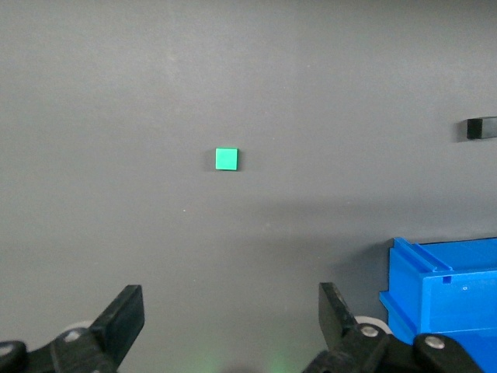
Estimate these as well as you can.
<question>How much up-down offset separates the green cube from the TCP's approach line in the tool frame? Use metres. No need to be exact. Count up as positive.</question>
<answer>0.09</answer>
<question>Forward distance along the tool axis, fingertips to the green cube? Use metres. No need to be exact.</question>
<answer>0.37</answer>
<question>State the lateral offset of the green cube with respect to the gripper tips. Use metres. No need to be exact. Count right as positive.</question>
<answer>-0.03</answer>
